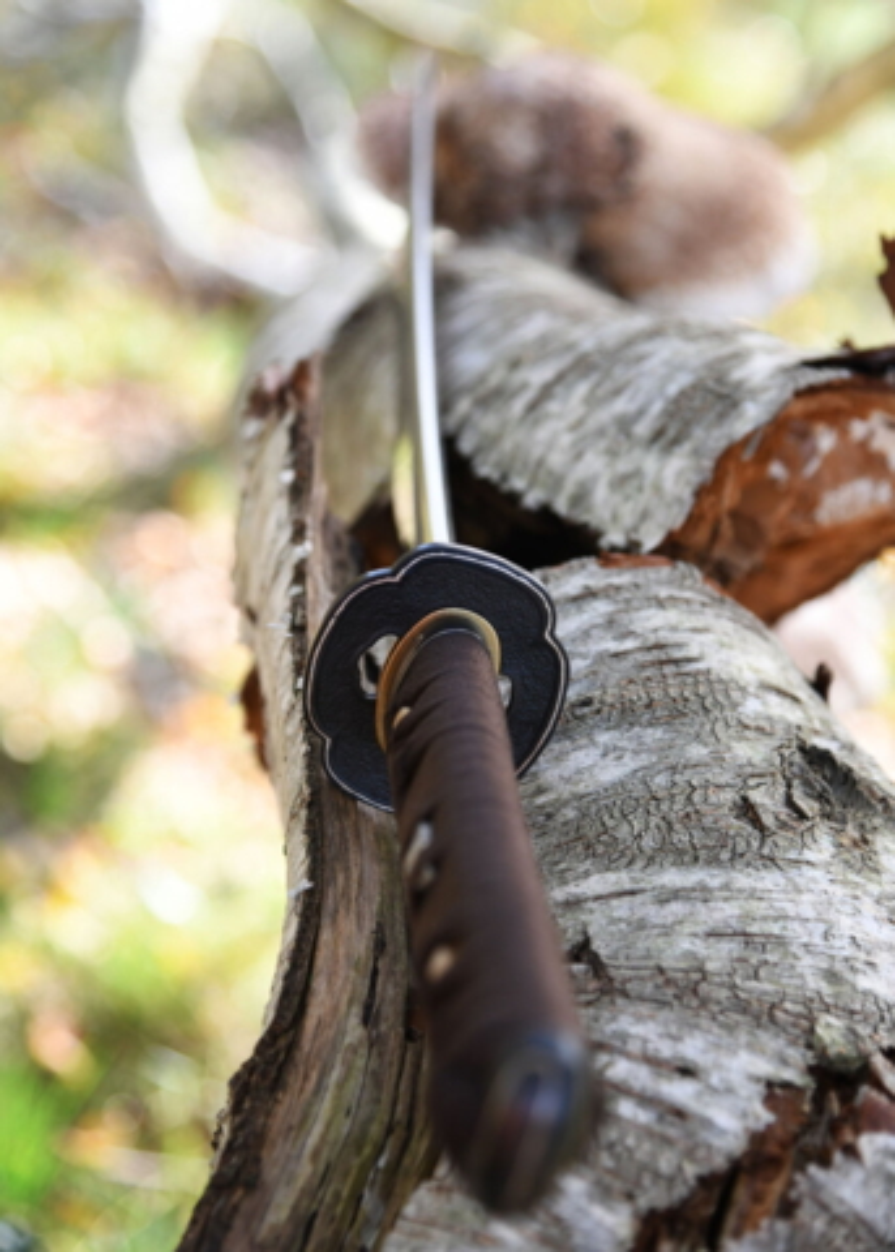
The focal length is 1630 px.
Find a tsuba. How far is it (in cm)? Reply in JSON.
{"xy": [392, 619], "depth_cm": 47.2}
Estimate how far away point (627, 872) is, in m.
0.49
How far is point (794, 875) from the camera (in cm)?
48.9
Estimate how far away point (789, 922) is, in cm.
47.2
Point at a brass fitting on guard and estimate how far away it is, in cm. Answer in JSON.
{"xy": [413, 648], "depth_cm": 45.4}
